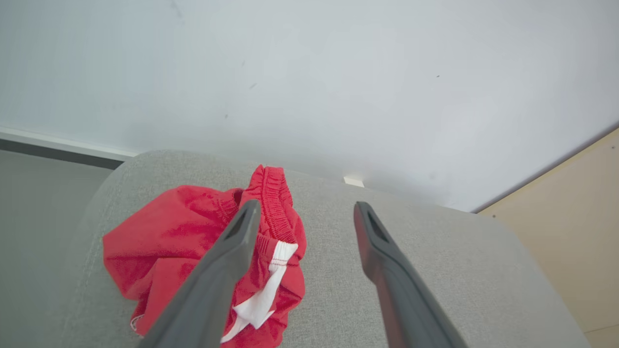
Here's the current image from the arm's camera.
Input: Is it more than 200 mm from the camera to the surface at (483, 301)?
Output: yes
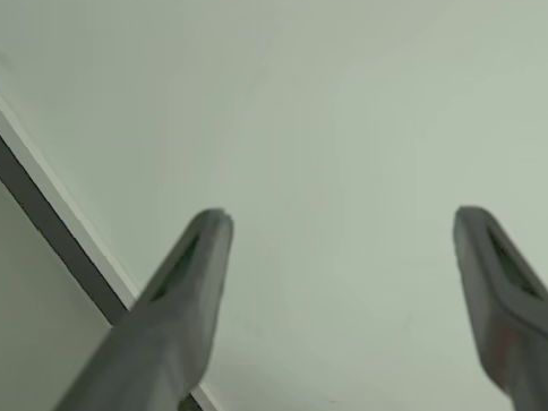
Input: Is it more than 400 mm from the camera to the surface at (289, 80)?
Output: yes
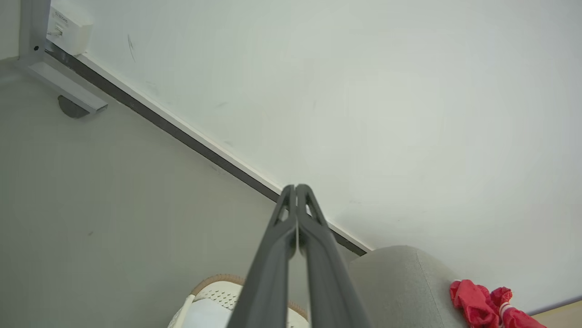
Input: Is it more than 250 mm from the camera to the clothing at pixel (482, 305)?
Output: yes
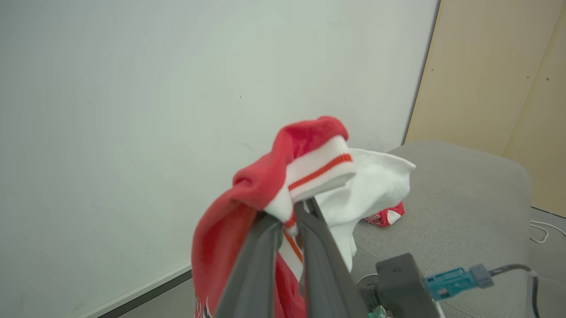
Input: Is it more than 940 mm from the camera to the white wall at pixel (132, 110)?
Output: no
